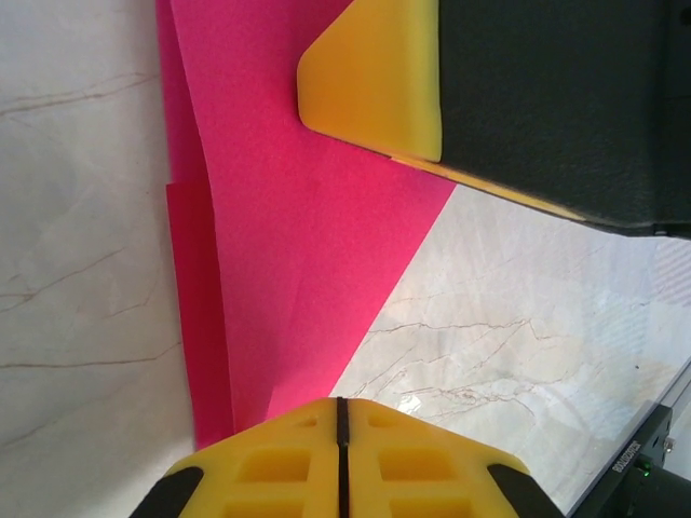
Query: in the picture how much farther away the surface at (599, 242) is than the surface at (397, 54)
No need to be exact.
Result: Approximately 16 cm.
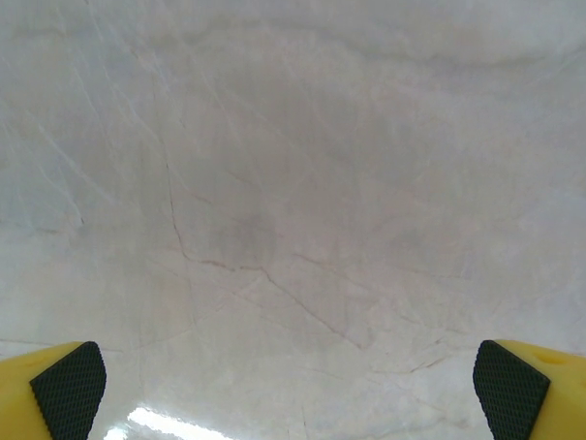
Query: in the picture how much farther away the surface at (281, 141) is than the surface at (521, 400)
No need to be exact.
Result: Approximately 10 cm.
